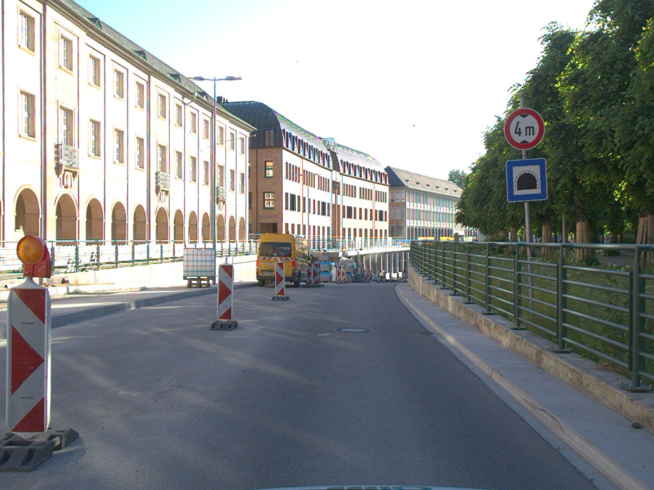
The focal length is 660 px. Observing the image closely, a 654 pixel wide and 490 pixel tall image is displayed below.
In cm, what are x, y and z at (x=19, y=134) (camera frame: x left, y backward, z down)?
(1440, -3125, -495)

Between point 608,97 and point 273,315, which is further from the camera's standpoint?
point 608,97

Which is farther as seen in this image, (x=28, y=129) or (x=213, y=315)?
(x=28, y=129)

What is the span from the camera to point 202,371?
8197 mm

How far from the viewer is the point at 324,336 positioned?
1170cm

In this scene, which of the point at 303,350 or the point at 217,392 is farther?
the point at 303,350

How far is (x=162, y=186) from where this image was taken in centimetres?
4900

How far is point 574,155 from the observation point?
22254 millimetres

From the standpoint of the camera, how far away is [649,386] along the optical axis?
5652 mm

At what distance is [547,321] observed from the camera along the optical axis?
9.40 m

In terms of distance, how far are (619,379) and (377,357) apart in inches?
155

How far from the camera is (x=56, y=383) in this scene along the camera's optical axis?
4892mm

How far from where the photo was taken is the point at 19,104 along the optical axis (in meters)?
31.3

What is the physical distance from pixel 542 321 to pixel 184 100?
4902 centimetres

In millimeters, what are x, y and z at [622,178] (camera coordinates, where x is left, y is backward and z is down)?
(-9899, -21823, -2122)

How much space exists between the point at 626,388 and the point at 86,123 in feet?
122

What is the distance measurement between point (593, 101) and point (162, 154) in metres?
35.8

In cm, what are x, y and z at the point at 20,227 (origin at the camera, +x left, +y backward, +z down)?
(1685, -3673, -94)

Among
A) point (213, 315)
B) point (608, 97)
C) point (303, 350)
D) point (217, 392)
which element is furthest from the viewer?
point (608, 97)

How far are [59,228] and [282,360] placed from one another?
35.6 meters

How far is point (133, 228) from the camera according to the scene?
147ft

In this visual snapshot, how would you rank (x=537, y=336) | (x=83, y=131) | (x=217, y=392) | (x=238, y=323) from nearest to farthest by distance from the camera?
1. (x=217, y=392)
2. (x=537, y=336)
3. (x=238, y=323)
4. (x=83, y=131)

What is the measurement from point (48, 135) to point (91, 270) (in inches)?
274
